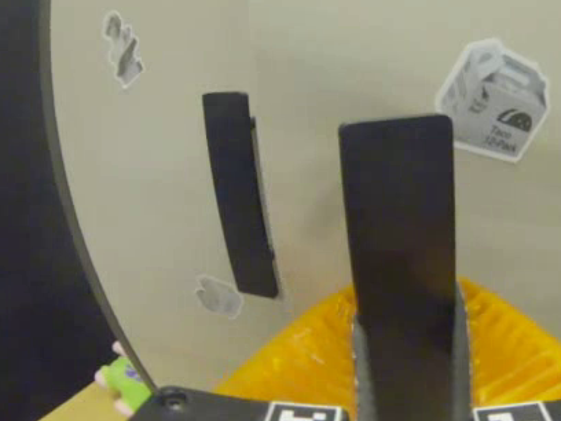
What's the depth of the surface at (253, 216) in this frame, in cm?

26.7

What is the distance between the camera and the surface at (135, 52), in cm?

29.6

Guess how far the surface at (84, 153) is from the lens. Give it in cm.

35.9

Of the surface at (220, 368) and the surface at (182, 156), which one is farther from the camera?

surface at (220, 368)

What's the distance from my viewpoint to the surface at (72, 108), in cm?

34.5

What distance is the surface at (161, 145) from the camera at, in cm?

31.7

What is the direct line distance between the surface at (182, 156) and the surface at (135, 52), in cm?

9.2

